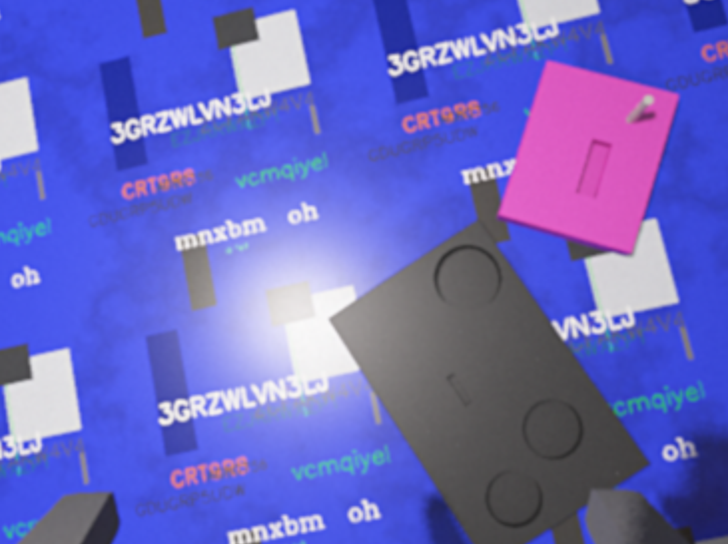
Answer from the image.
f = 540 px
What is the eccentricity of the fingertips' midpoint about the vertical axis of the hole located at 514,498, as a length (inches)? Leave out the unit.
3
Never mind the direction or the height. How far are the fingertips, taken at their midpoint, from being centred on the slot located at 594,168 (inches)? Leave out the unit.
7
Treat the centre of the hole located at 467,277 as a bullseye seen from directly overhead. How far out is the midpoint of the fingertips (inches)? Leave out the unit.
3
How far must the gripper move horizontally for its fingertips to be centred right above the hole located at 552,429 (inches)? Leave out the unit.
4
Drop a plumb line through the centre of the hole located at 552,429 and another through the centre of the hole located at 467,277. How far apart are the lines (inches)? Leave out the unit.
4
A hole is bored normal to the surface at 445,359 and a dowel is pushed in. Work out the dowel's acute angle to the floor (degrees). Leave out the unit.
90
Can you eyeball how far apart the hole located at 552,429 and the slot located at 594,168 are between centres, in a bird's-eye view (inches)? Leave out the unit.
6
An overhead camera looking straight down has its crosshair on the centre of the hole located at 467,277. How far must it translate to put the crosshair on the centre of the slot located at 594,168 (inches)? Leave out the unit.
4
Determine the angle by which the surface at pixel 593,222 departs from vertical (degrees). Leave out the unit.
90
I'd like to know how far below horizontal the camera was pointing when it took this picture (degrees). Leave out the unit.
79
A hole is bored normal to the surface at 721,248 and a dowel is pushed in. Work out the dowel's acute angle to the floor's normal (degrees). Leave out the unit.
0
